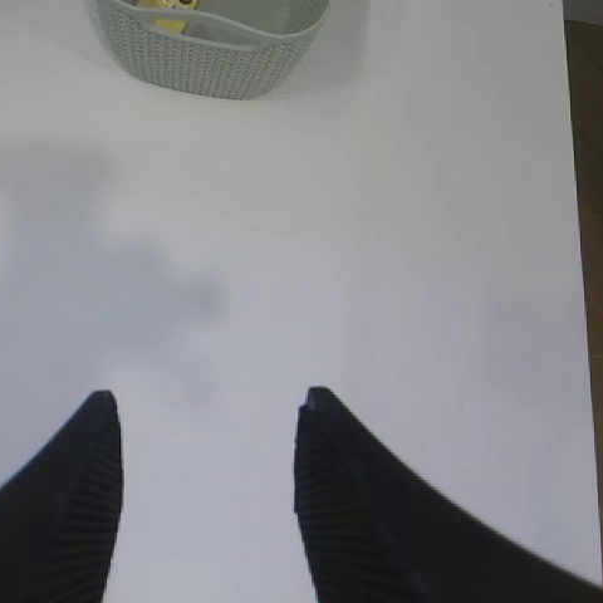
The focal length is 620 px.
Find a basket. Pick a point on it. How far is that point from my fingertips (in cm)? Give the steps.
Where the fingertips would meet: at (206, 407), depth: about 12.1 cm
Basket: at (239, 47), depth: about 37.4 cm
Forward = object depth - fingertip depth = 37.4 - 12.1 = 25.3 cm
Right of the fingertips: about 1.7 cm
Down from the fingertips: about -16.5 cm
Distance = sqrt(forward^2 + right^2 + down^2) = sqrt(25.3^2 + 1.7^2 + (-16.5)^2) = 30.3 cm
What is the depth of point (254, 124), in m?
0.450
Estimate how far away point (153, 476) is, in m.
0.374
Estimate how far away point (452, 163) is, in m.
0.459
